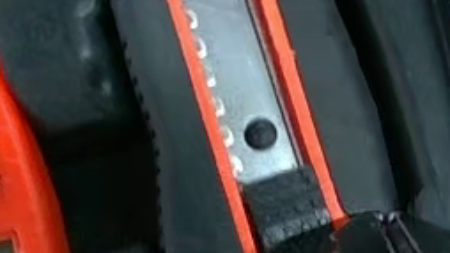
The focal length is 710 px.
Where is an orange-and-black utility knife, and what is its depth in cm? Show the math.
Position in the image: (209, 53)
Opposite edges: (154, 134), (306, 101)
Apparent size = √((306 - 154)² + (134 - 101)²) = 156 px
True size ≈ 2.2 cm
Distance from the camera = focal length × true size / apparent size = 710 × 2.2 / 156 = 10.0 cm
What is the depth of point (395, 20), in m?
0.100
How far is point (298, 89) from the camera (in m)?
0.100
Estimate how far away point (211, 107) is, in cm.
9.7
